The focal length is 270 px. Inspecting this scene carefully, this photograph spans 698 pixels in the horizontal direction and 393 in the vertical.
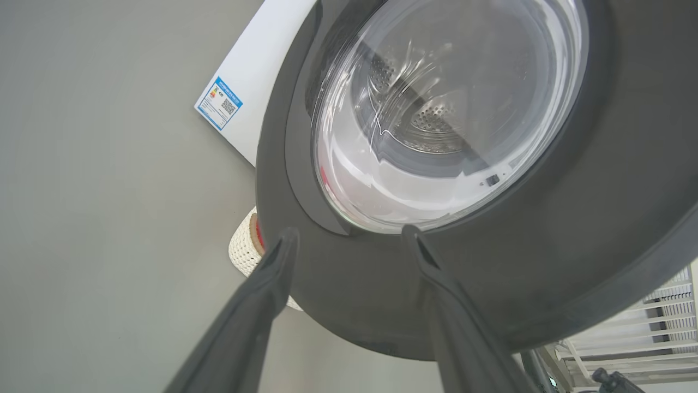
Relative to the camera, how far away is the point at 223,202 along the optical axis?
1.936 ft

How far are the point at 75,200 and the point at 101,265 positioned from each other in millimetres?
109

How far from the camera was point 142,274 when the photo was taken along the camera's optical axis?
431 mm

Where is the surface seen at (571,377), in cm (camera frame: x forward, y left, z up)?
(181.6, -162.4, -124.8)

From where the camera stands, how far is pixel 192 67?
24.41 inches

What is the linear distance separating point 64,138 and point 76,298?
255mm

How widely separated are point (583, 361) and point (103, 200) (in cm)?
282.0

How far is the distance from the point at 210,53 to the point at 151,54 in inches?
6.24

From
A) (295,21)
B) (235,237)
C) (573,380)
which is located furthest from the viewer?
(573,380)

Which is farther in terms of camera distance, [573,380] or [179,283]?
[573,380]

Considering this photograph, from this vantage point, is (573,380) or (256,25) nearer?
(256,25)

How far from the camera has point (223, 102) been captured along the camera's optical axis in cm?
54.8

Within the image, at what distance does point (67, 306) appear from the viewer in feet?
1.129

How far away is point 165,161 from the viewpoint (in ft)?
1.692

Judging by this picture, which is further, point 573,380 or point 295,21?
point 573,380

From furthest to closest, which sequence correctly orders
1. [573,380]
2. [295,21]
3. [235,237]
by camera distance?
[573,380] → [235,237] → [295,21]

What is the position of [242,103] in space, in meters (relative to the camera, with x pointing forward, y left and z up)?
(0.541, 0.223, 0.217)

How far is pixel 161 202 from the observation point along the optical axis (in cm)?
48.8

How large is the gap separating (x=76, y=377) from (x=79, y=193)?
0.268 meters

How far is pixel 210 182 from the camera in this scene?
22.78 inches

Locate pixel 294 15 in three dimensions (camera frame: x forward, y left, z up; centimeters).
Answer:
(40.9, 8.7, 30.8)

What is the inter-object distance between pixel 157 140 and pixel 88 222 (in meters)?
0.200

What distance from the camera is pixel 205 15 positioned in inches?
27.22
